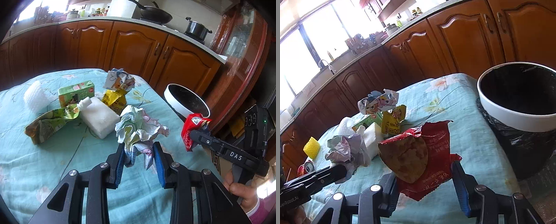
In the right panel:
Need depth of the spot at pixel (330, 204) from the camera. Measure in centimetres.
About 5.0 cm from the camera.
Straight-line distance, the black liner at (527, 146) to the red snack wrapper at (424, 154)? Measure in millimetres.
Looks like 156 mm.
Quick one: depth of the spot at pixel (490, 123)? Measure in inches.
Maybe 7.1 in.
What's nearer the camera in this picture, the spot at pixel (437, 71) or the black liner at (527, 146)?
Going with the black liner at (527, 146).
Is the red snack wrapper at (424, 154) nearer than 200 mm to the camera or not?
yep
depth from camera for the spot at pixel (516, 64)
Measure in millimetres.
That's 236 mm.
